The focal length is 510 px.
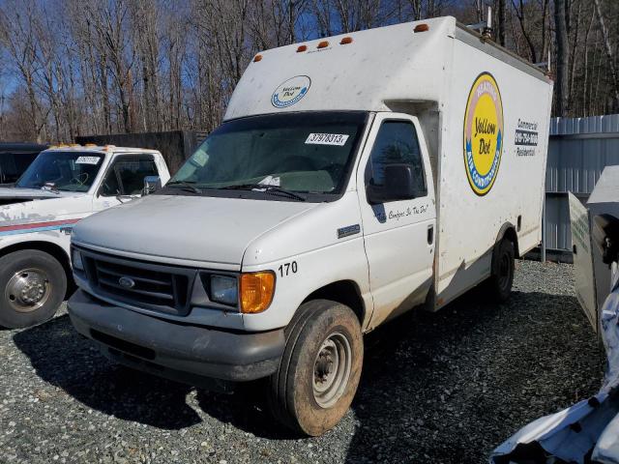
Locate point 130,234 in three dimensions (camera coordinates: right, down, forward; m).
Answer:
(-1.19, 0.02, 3.36)

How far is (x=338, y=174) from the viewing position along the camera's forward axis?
3660 millimetres

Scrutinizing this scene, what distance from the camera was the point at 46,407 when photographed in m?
3.96

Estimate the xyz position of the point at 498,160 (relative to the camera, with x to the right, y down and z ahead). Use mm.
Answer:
(2119, -797, 5672)

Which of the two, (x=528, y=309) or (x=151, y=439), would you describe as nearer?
(x=151, y=439)

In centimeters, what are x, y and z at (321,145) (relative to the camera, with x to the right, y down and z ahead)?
(9, -66, 387)

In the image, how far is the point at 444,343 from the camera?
516cm

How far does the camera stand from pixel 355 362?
3736 millimetres

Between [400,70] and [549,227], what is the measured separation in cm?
597

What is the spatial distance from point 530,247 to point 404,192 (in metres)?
4.13

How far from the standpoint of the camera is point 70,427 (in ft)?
12.0

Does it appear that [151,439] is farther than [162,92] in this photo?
No

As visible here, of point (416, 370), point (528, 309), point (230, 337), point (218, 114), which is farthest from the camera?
point (218, 114)

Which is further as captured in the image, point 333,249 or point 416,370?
point 416,370

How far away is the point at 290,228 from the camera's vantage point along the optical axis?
3104 millimetres

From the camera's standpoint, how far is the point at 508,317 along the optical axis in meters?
5.93

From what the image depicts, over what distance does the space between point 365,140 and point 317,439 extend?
85.3 inches

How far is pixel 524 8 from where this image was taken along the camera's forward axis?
28047mm

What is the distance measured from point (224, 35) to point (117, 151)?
12.1 m

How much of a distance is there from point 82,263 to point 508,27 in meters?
28.8

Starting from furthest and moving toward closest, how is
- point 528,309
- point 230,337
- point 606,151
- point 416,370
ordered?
point 606,151 → point 528,309 → point 416,370 → point 230,337

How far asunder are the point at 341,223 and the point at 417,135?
1.37 meters

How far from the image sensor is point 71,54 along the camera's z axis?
27.1 meters
